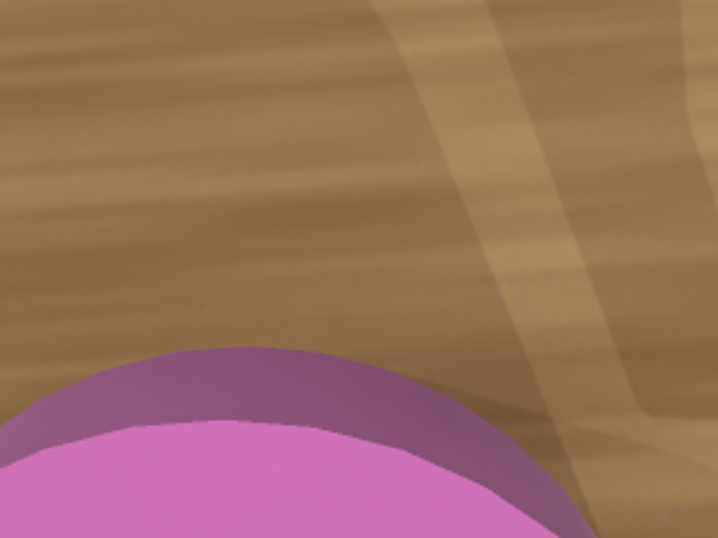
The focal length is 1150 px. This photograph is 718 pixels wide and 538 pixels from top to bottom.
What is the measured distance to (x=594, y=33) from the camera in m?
0.087

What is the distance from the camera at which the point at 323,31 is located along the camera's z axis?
0.087 m

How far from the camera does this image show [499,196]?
0.293 ft

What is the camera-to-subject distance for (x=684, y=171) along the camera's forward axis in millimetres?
89

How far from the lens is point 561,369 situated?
9.2cm

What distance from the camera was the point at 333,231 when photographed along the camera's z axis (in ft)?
0.294

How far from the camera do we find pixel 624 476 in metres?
0.094
